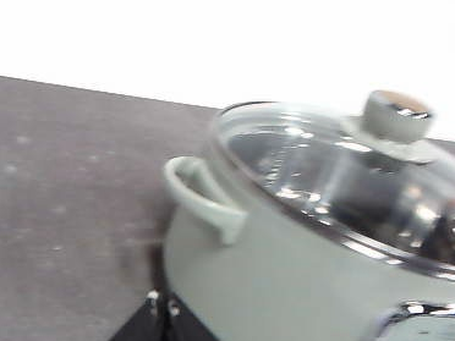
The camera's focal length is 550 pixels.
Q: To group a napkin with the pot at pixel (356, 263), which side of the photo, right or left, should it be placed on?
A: Right.
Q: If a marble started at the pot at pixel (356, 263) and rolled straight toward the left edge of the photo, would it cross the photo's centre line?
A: Yes.
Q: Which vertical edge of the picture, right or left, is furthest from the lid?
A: Left.
